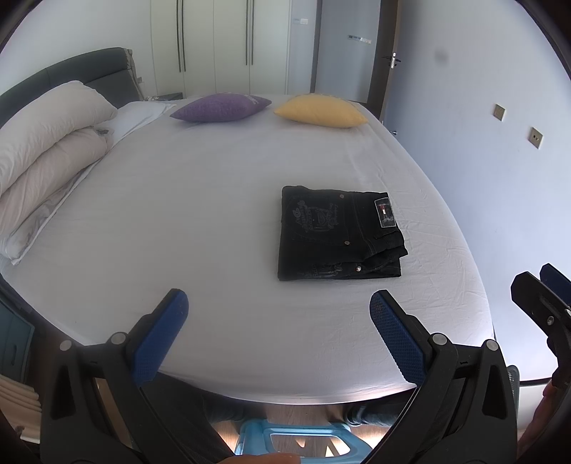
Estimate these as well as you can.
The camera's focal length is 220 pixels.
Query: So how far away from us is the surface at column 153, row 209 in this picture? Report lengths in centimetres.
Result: 53.1 centimetres, roughly.
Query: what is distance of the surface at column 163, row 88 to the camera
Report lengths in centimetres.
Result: 191.4 centimetres or so.
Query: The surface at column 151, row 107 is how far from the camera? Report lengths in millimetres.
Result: 1174 millimetres, roughly.
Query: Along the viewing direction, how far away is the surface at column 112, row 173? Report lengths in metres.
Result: About 0.664 metres.
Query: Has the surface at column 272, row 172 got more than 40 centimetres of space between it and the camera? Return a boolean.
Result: true
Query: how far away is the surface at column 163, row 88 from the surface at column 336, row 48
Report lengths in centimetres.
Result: About 292.5 centimetres, straight-line.
